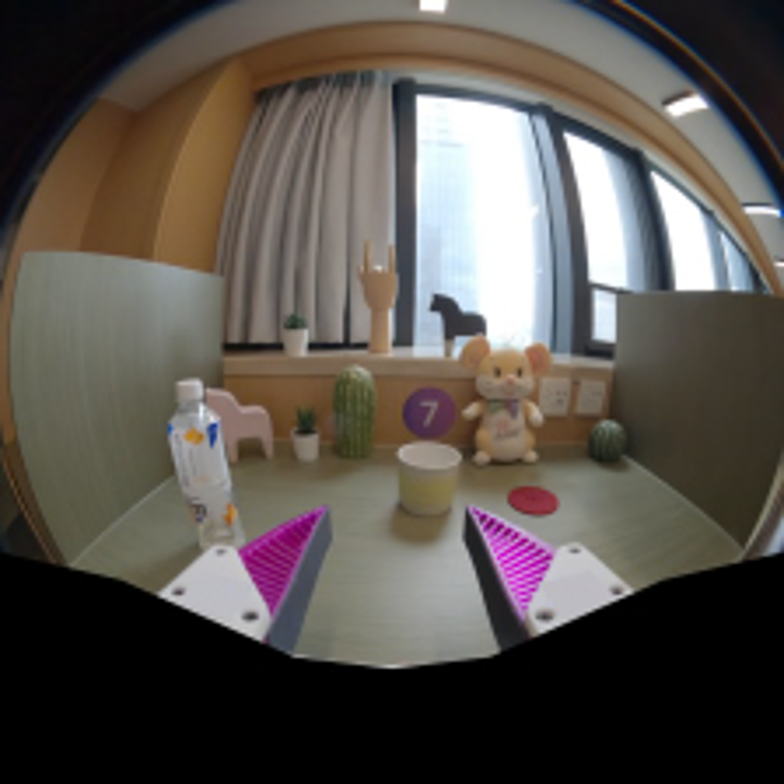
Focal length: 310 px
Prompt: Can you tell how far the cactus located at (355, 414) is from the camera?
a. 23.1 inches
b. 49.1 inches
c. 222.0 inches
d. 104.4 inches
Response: a.

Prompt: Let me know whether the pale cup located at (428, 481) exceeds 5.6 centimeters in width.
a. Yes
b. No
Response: a.

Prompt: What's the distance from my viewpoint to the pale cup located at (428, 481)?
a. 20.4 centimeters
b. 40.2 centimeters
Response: b.

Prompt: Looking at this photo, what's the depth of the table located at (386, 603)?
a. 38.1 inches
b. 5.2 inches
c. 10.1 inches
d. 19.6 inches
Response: c.

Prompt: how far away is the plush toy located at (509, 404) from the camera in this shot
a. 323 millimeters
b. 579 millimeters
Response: b.

